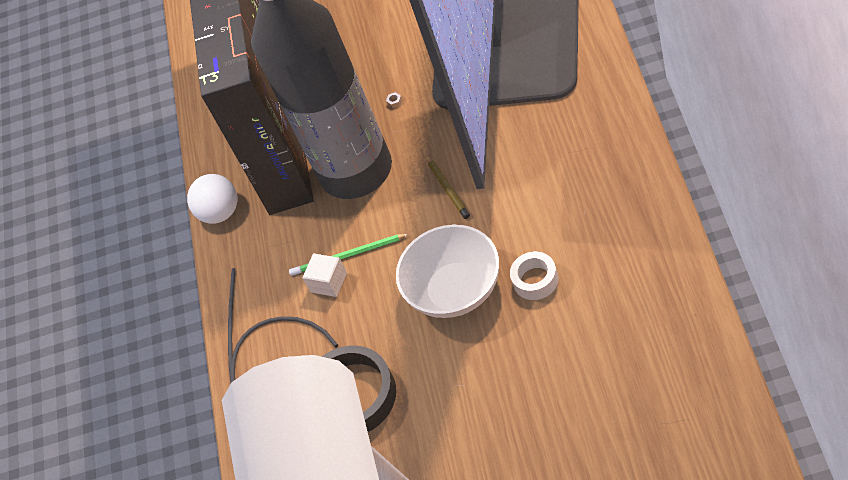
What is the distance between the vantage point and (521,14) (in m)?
1.70

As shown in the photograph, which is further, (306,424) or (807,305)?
(807,305)

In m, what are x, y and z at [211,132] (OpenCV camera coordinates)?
(-0.258, -0.130, 1.723)

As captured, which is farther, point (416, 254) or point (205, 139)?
point (205, 139)

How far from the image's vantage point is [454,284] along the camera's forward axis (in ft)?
4.95

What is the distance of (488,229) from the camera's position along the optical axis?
1.54 m

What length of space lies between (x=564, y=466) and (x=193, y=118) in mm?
673

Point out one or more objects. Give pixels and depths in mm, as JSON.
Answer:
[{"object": "block", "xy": [324, 275], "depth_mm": 1521}]

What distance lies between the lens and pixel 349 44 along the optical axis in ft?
5.74

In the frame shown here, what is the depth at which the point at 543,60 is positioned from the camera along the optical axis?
1647 millimetres

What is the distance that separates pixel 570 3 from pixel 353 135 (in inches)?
13.28

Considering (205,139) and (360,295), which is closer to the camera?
(360,295)

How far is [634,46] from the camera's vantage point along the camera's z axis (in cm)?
268.5

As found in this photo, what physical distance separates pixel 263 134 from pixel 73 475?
3.766ft

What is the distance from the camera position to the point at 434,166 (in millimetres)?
1599

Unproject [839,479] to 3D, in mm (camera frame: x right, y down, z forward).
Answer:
(603, 348, 2064)

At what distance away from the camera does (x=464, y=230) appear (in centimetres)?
150.5

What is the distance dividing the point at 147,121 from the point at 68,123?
0.18 m
